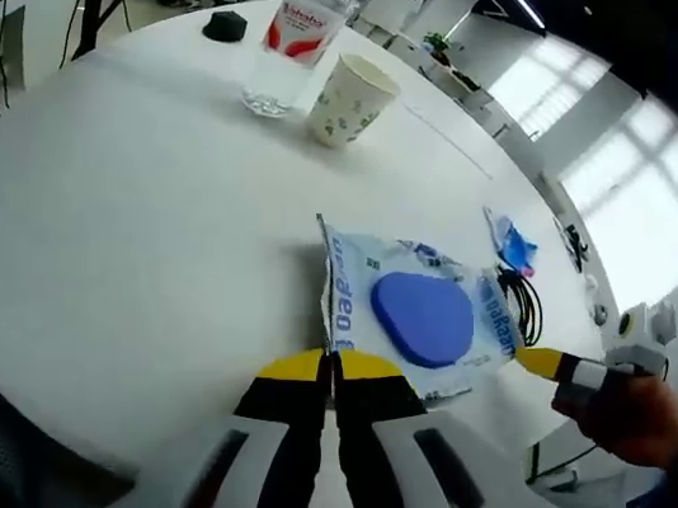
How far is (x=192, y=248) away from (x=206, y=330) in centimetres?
4.8

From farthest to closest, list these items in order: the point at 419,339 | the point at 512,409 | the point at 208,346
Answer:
the point at 512,409 → the point at 419,339 → the point at 208,346

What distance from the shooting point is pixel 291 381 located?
0.09 meters

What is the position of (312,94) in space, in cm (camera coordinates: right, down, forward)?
(-3.1, -19.7, 29.2)

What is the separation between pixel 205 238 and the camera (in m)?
0.14

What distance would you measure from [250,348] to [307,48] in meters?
0.21

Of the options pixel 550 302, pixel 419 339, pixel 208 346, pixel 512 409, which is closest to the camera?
pixel 208 346

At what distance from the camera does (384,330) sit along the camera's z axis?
0.16m

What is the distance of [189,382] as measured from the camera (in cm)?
10.5

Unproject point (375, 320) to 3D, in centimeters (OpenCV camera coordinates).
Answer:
(2.3, 4.2, 16.4)

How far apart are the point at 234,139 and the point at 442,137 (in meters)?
0.45

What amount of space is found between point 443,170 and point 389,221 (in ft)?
0.71

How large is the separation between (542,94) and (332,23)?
428.7cm

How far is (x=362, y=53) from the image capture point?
0.56 metres

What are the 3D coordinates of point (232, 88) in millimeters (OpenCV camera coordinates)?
(-107, -166, 219)

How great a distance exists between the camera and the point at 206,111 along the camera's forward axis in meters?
0.19

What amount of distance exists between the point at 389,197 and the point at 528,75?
473.0cm

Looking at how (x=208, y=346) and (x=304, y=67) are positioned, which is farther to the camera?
(x=304, y=67)

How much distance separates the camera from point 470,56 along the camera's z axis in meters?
3.92

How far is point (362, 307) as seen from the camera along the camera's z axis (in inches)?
6.39

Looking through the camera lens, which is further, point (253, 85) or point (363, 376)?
point (253, 85)

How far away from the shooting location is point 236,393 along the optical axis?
0.12 metres

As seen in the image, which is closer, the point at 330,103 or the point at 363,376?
the point at 363,376
